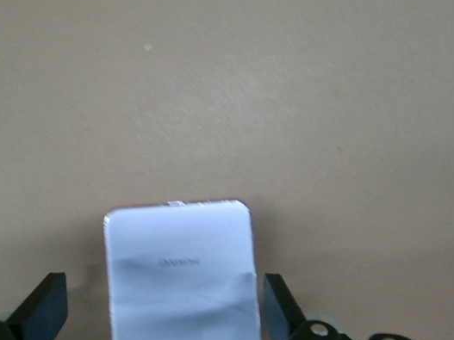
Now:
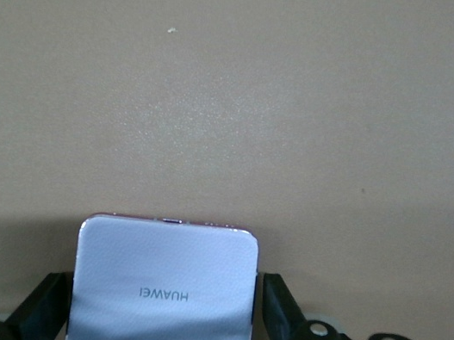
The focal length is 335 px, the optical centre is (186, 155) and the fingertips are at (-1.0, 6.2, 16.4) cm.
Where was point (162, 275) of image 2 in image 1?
[176, 248]
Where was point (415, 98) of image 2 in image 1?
[374, 58]
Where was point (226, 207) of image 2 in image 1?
[221, 186]
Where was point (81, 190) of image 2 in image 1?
[101, 193]
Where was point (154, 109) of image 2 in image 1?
[147, 116]
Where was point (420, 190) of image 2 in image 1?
[393, 139]
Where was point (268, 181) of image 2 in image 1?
[253, 156]
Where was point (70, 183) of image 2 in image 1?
[91, 189]
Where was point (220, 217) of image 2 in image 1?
[218, 194]
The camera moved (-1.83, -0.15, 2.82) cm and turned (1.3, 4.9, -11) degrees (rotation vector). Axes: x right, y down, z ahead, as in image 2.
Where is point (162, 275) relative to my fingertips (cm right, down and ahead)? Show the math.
Same point in image 1: (176, 248)
Lens distortion: small
Without the rotation = (176, 248) rotated by (-1.3, -4.9, 11) degrees = (129, 251)
Disparity in x = 129 − 162 = -33 px
Pixels from centre = 129 − 186 = -57 px
Depth = (focal length × move right − pixels from centre × move ahead) ÷ disparity = (335 × (-1.83) − (-57) × 2.82) ÷ (-33) = (-613.05 − (-160.74)) ÷ (-33) = -452.31 ÷ (-33) = 13.7 cm
Right of the camera = (x − centre x) × depth ÷ focal length = (162 − 186) × 13.7 ÷ 335 = -1.0 cm
Down from the camera = (y − centre y) × depth ÷ focal length = (275 − 155) × 13.7 ÷ 335 = 4.9 cm
Offset = (right, down, depth) − fingertips = (-1.0, 4.9, 13.7) − (-1.0, 6.2, 16.4) = (0.0, -1.3, -2.7) cm
If I closed now, would that point be between the fingertips? maybe
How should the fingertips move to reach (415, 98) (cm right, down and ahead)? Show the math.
Same point in image 1: (374, 58)
Lens distortion: small
Without the rotation = (374, 58) rotated by (-1.3, -4.9, 11) degrees = (351, 103)
Disparity in x = 351 − 415 = -64 px
Pixels from centre = 351 − 186 = 165 px
Depth = (focal length × move right − pixels from centre × move ahead) ÷ disparity = (335 × (-1.83) − 165 × 2.82) ÷ (-64) = (-613.05 − 465.3) ÷ (-64) = -1078.35 ÷ (-64) = 16.8 cm
Right of the camera = (x − centre x) × depth ÷ focal length = (415 − 186) × 16.8 ÷ 335 = 11.5 cm
Down from the camera = (y − centre y) × depth ÷ focal length = (98 − 155) × 16.8 ÷ 335 = -2.9 cm
Offset = (right, down, depth) − fingertips = (11.5, -2.9, 16.8) − (-1.0, 6.2, 16.4) = (12.5, -9.1, 0.4) cm
If I closed now, would that point be between the fingertips? no
